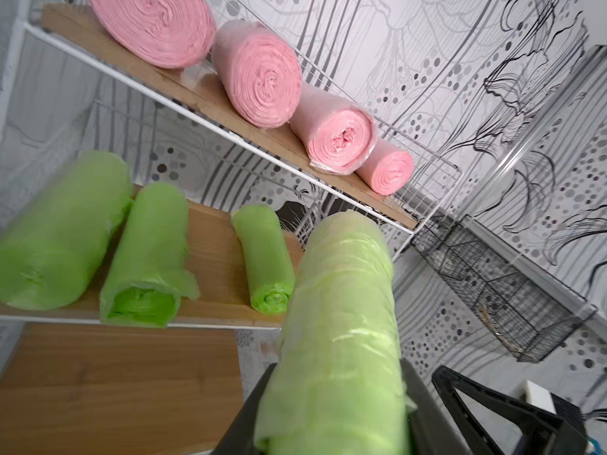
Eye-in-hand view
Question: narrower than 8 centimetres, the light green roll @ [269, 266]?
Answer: Yes

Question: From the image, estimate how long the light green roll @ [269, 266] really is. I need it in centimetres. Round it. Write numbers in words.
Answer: Fourteen centimetres

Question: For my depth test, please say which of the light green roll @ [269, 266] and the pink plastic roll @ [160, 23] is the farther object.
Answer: The light green roll

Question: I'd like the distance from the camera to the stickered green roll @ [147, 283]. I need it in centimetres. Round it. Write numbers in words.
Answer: Eighteen centimetres

